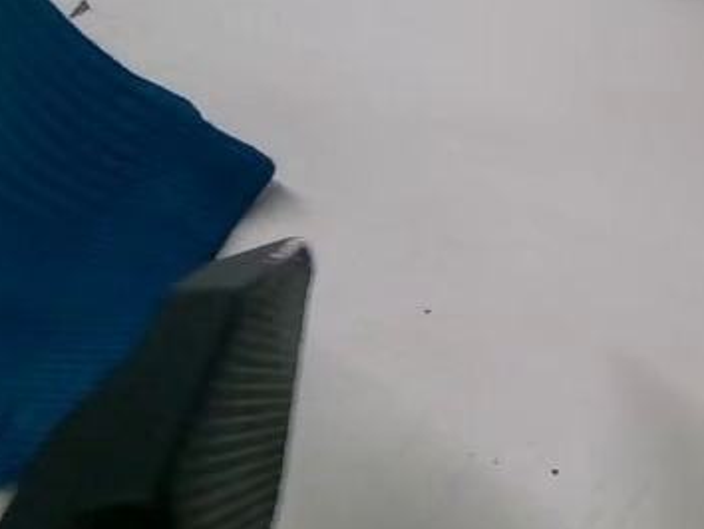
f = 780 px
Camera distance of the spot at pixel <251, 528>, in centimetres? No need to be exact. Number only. 8
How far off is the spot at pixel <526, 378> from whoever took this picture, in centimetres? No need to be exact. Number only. 14
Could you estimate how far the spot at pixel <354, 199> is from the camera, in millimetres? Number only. 161
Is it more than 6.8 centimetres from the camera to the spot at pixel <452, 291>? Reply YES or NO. YES
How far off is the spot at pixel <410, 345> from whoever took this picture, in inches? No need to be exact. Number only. 6
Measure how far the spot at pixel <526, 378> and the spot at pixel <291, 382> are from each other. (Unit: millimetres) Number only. 61
